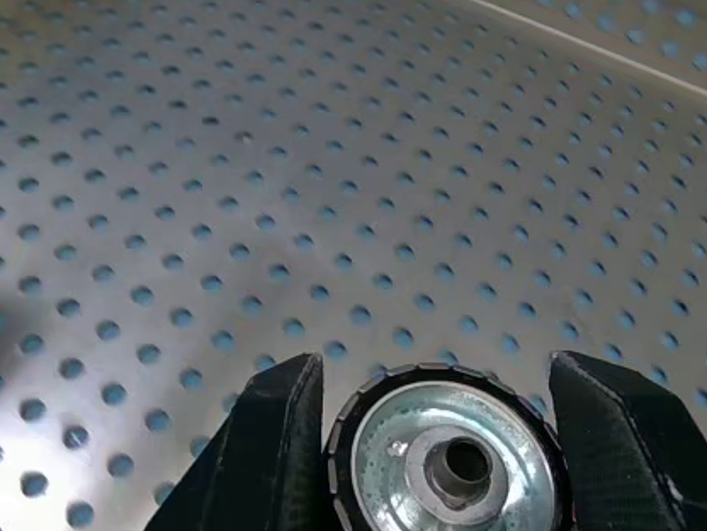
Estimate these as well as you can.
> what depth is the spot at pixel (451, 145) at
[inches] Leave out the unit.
10.5
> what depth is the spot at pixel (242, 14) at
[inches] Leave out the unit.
11.8
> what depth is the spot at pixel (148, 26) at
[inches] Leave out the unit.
11.4
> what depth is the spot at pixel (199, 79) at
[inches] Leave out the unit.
10.8
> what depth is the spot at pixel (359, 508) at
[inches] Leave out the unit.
3.3
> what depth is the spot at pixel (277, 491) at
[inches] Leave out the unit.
2.6
